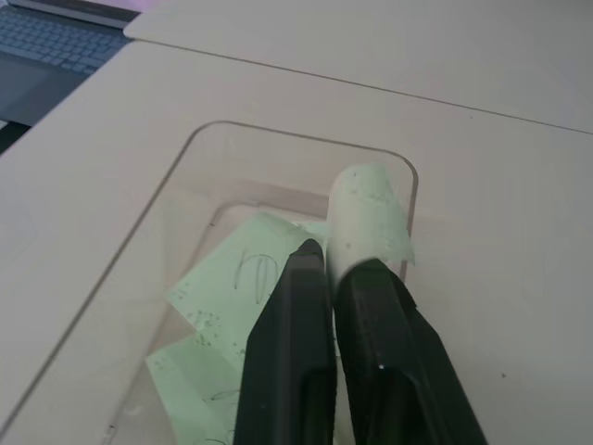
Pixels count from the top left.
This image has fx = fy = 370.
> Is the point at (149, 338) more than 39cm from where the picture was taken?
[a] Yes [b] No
[b]
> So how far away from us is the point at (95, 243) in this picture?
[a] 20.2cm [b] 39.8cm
[a]
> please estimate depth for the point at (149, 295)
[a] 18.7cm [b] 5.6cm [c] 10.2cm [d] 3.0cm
[a]
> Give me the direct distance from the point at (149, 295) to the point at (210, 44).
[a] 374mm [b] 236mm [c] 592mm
[b]
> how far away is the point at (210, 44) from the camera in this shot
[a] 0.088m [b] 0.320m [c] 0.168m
[b]
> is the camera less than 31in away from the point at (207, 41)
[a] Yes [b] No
[a]
